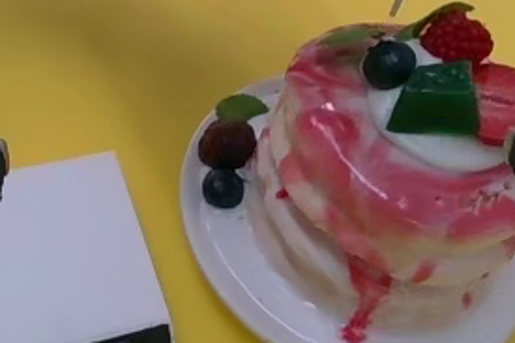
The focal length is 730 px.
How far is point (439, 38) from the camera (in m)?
0.20
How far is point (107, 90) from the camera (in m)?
0.29
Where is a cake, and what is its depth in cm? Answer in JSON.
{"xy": [382, 201], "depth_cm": 19.0}
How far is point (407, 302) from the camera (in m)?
0.20
